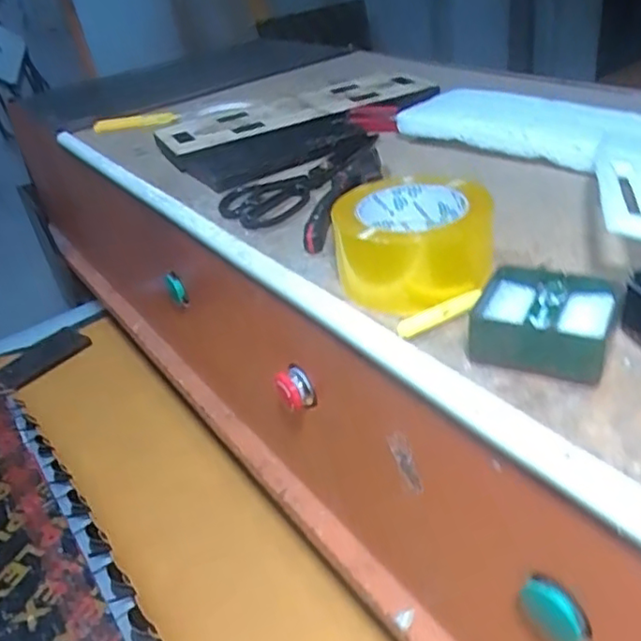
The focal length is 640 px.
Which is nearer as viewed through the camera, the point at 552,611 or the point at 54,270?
the point at 552,611

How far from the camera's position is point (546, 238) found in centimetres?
51.1

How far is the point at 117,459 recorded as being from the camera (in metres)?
0.90

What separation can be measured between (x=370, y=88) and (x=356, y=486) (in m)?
0.55

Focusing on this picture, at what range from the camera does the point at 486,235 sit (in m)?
0.43

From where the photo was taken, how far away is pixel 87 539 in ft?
2.49

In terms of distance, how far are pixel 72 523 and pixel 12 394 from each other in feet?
1.10

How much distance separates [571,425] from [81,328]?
0.99m

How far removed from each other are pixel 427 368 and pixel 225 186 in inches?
14.68

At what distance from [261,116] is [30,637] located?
665 millimetres

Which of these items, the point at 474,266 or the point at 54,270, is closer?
the point at 474,266

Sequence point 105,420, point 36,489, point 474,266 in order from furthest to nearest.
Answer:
point 105,420
point 36,489
point 474,266

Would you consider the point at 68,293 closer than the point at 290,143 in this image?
No

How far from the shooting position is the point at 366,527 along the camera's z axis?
0.63m

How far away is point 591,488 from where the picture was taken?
0.29m

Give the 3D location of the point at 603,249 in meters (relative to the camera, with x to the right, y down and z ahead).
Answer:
(0.213, -0.053, 0.479)

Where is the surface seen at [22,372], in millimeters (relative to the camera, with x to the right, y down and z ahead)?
(-498, 87, 1060)

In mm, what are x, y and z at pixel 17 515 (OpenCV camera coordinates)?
(-401, 258, 840)

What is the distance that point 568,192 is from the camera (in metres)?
0.58

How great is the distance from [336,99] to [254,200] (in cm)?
31.6

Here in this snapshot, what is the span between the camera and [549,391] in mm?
356

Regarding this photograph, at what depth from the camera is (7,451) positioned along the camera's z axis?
0.94 m

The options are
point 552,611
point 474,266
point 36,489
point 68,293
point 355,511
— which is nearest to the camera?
point 552,611
